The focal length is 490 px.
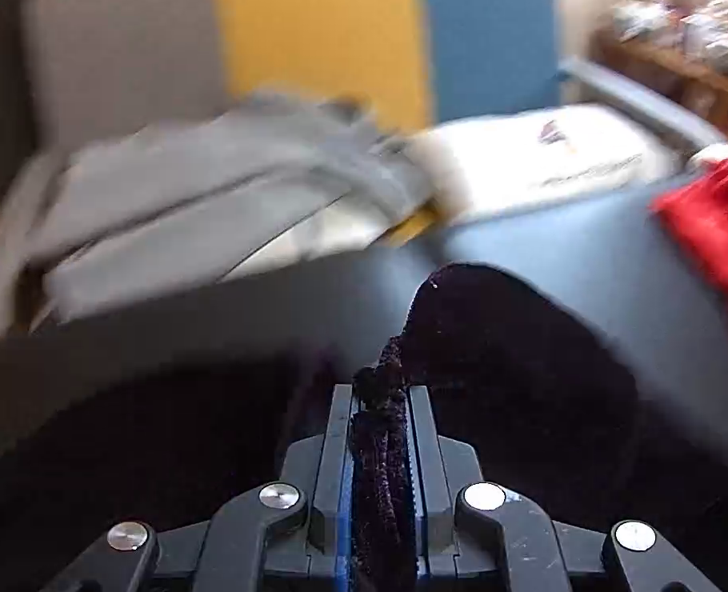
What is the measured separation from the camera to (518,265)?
0.46m

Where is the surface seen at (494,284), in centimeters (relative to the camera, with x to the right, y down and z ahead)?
(4.3, -0.4, 15.8)

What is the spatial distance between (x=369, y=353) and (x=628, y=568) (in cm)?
32.7

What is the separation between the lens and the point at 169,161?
67.7 cm

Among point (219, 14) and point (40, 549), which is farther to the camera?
point (219, 14)

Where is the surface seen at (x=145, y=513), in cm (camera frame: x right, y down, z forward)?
(-12.1, 12.2, 23.6)

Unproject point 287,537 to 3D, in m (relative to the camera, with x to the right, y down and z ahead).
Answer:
(-0.012, 0.039, 0.072)

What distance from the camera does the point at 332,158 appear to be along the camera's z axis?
2.384 ft

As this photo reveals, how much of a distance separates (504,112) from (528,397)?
0.98 meters

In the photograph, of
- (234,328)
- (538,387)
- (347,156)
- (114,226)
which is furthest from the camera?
(347,156)

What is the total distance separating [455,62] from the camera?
0.91m

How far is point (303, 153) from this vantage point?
707 millimetres

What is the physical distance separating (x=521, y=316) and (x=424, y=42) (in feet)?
2.86

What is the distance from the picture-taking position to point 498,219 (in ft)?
1.69

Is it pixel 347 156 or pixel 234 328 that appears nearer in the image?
pixel 234 328

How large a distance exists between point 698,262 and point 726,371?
155 millimetres

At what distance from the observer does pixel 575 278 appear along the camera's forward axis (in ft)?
1.43

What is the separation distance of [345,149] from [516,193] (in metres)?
0.28

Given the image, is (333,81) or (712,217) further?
(333,81)

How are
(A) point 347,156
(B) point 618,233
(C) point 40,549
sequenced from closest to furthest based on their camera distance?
(C) point 40,549, (B) point 618,233, (A) point 347,156

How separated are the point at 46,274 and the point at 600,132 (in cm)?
97.7

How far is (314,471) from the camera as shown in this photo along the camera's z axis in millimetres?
87

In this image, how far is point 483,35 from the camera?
896mm
